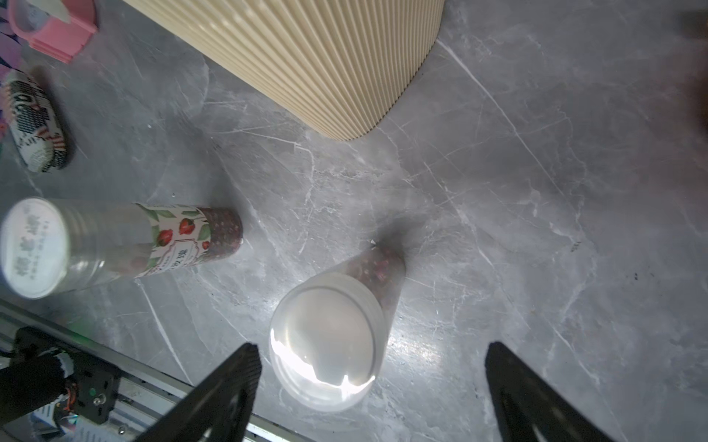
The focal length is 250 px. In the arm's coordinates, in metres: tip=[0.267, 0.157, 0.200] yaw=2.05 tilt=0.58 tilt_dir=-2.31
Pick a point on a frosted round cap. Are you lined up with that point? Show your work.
Frosted round cap: at (328, 324)
Spot straight below the gripper: (378, 332)
Error right in the picture ≈ -0.022 m
Error up in the picture ≈ 0.003 m
Picture right, in the arm's axes = (cos(yaw), sin(yaw)) = (cos(2.05), sin(2.05)) = (-0.461, 0.887)
Picture up, in the arm's axes = (-sin(yaw), cos(yaw)) = (-0.887, -0.461)
Move = error right × picture right + error up × picture up = -0.022 × (-0.461, 0.887) + 0.003 × (-0.887, -0.461) = (0.007, -0.021) m
Target = tip + move = (0.267, 0.157) + (0.007, -0.021) = (0.274, 0.136) m
Length of the move = √(0.007² + (-0.021)²) = 0.022 m
Lined up (within 0.02 m)? 0.022 ≥ 0.02, so no
